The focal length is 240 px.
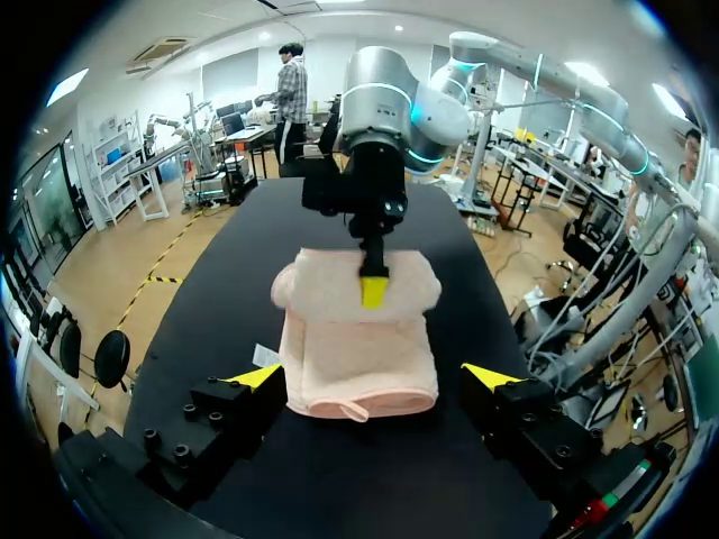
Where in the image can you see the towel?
[361, 348]

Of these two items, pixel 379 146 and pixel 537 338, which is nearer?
pixel 379 146

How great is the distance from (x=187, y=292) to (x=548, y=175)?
275.9 cm

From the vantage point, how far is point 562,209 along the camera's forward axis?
2.842m

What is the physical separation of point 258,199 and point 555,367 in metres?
1.427

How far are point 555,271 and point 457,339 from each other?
2.034 meters

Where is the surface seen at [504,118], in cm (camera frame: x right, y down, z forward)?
(267.4, -314.9, 333.1)

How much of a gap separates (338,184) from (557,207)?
12.903 ft

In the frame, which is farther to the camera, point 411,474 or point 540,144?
point 540,144

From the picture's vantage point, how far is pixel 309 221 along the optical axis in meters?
0.573

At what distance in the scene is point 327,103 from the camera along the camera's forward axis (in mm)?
3094

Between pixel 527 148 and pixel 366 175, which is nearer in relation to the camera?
pixel 366 175

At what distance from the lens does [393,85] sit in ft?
0.736

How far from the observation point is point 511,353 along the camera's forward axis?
34.5 centimetres

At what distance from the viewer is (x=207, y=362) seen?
0.290 metres

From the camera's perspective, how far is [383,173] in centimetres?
23.2

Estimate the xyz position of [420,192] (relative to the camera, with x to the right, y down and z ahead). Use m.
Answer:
(0.174, -0.289, 0.754)

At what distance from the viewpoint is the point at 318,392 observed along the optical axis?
248 mm
